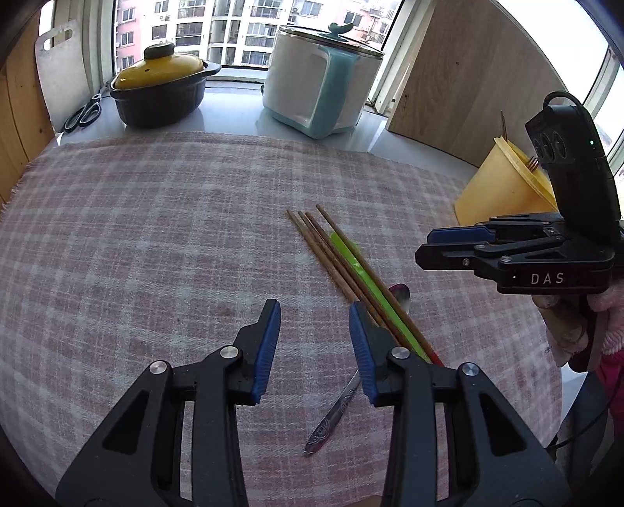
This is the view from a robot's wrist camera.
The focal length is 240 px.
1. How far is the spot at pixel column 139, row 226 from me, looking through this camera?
183 mm
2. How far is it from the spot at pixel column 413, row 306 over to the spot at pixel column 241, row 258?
166 mm
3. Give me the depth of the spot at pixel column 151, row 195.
204 mm
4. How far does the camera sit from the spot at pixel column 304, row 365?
162 mm
